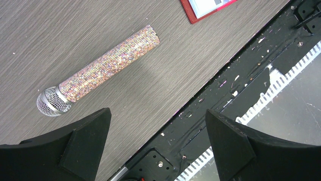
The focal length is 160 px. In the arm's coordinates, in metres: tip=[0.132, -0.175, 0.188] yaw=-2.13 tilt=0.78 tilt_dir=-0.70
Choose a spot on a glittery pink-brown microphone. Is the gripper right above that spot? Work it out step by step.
Glittery pink-brown microphone: at (102, 70)
Where the gripper would land: (145, 90)
Error right in the image: about -0.073 m
Error up in the image: about 0.041 m
Image right, in the arm's axes = (cos(yaw), sin(yaw)) = (cos(-2.13), sin(-2.13)) = (-0.531, -0.848)
Image up, in the arm's axes = (-sin(yaw), cos(yaw)) = (0.848, -0.531)
Move = error right * image right + error up * image up = -0.073 * (-0.531, -0.848) + 0.041 * (0.848, -0.531) = (0.074, 0.040) m
Target = tip + move = (0.132, -0.175) + (0.074, 0.040) = (0.206, -0.135) m
Length of the move = sqrt(0.074^2 + 0.040^2) = 0.084 m
Lined up (within 0.02 m)? 0.084 >= 0.02, so no
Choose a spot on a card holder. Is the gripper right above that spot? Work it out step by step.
Card holder: at (207, 8)
Where the gripper would land: (145, 90)
Error right in the image: about 0.116 m
Error up in the image: about 0.159 m
Image right, in the arm's axes = (cos(yaw), sin(yaw)) = (cos(-2.13), sin(-2.13)) = (-0.531, -0.848)
Image up, in the arm's axes = (-sin(yaw), cos(yaw)) = (0.848, -0.531)
Move = error right * image right + error up * image up = 0.116 * (-0.531, -0.848) + 0.159 * (0.848, -0.531) = (0.073, -0.183) m
Target = tip + move = (0.132, -0.175) + (0.073, -0.183) = (0.205, -0.358) m
Length of the move = sqrt(0.073^2 + (-0.183)^2) = 0.197 m
Lined up (within 0.02 m)? 0.197 >= 0.02, so no
